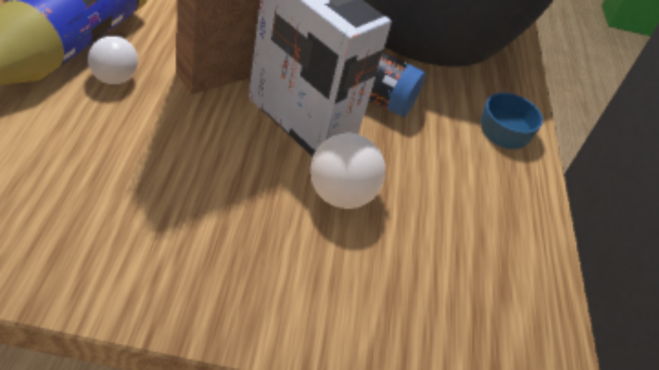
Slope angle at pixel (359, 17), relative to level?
0°
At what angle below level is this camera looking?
47°
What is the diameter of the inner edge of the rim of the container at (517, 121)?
4.9 centimeters
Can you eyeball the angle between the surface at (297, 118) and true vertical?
0°
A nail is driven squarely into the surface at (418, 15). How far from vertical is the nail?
75°
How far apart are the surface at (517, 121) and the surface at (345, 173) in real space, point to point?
22.2 centimeters
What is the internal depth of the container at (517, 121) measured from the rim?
1.9 centimeters
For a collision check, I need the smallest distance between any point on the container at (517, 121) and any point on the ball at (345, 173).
13.2 centimeters
